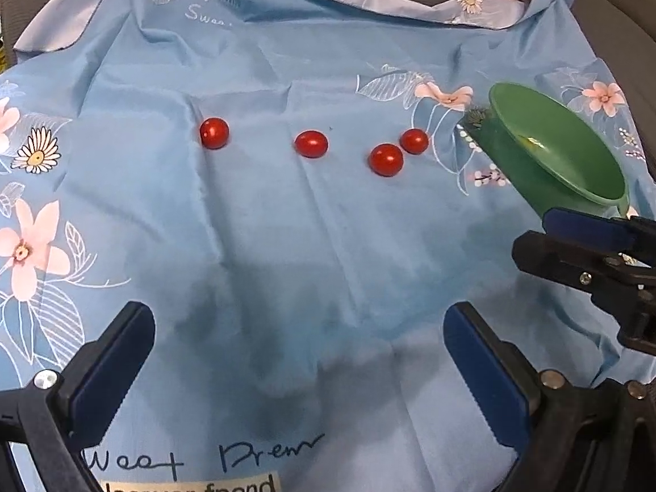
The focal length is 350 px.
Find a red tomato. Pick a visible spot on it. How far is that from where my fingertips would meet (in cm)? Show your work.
Where the fingertips would meet: pixel (302, 297), depth ≈ 13.1 cm
Red tomato: pixel (385, 159), depth ≈ 31.1 cm
Ahead = object depth - fingertip depth = 31.1 - 13.1 = 18.0 cm
Right of the fingertips ≈ 7.6 cm
Down from the fingertips ≈ -7.8 cm
Total distance = sqrt(ahead^2 + right^2 + down^2) = sqrt(18.0^2 + 7.6^2 + (-7.8)^2) = 21.0 cm
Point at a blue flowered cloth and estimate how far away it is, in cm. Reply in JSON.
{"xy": [300, 422], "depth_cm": 15.6}
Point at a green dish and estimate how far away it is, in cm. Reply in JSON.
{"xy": [546, 151], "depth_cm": 39.0}
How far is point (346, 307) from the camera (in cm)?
23.1
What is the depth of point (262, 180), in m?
0.297
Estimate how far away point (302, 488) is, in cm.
13.7
